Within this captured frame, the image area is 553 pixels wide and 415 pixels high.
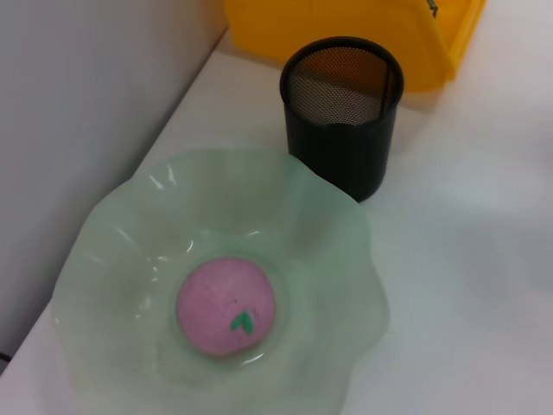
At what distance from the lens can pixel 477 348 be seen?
36.4 cm

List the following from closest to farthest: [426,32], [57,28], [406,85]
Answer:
[57,28] < [426,32] < [406,85]

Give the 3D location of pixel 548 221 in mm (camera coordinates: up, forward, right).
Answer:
(-9, 404, 211)

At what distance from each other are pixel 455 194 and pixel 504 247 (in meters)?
0.055

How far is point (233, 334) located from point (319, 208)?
0.109m

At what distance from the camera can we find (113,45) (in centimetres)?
38.9

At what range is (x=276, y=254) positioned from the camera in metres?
0.410

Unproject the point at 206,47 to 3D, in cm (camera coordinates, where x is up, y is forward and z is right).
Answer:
(16.0, 51.9, -6.2)

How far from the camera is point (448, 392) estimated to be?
1.159 feet

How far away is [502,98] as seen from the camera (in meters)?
0.465

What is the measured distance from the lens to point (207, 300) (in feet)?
1.106

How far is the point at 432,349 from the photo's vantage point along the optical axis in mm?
367

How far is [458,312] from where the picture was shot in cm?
37.8

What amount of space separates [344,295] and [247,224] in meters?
0.102

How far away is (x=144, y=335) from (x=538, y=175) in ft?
1.084

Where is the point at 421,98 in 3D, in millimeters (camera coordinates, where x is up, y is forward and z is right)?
(100, 474, 135)

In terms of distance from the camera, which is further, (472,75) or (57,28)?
(472,75)

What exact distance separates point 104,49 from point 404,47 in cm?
22.9

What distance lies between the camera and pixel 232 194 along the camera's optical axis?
41.0cm

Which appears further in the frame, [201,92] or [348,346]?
[201,92]

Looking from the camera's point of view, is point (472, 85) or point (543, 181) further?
point (472, 85)

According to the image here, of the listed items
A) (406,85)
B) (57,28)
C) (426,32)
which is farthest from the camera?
(406,85)

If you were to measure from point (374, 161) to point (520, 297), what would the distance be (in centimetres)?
14.2
